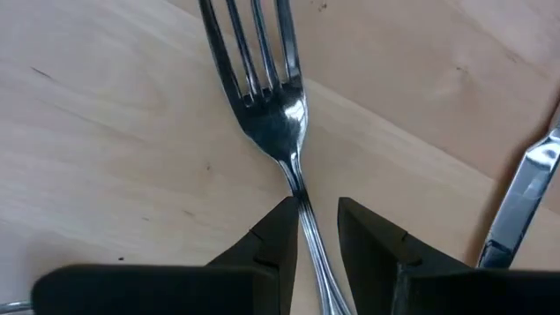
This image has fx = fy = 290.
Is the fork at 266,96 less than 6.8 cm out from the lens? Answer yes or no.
No.
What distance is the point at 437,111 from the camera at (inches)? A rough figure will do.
5 in.
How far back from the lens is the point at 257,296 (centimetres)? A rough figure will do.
4 cm.
